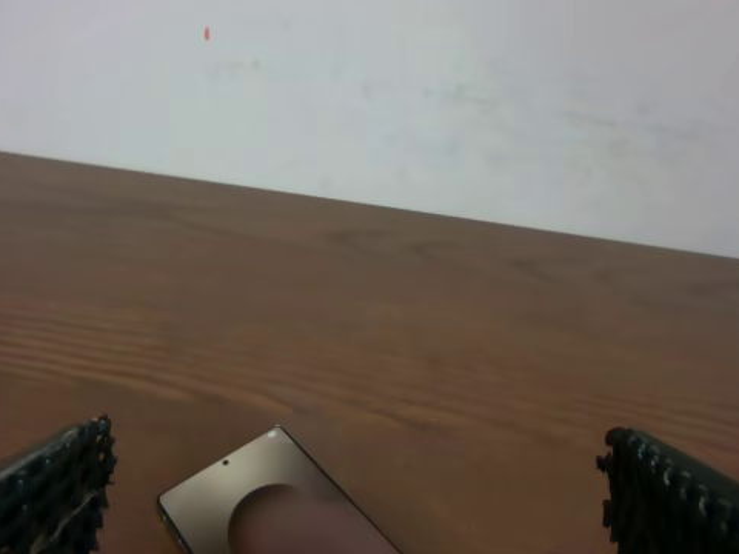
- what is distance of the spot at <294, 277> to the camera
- approximately 454 millimeters
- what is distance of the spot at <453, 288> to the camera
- approximately 477 millimeters
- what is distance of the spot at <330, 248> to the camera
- approximately 509 millimeters
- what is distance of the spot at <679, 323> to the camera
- approximately 483 millimeters
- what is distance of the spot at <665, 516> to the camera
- approximately 78 millimeters
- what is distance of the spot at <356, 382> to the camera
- approximately 350 millimeters
